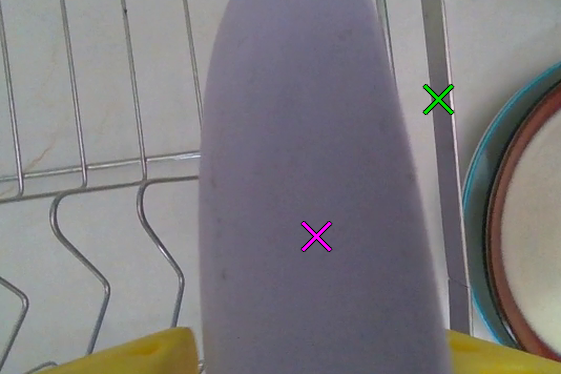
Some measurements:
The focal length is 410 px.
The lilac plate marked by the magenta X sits 4.7 cm from the gripper's fingertips.
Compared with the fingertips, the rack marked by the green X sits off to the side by 8.1 cm to the right.
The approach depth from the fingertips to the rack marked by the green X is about 17.1 cm.
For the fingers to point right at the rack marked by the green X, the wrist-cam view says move up.
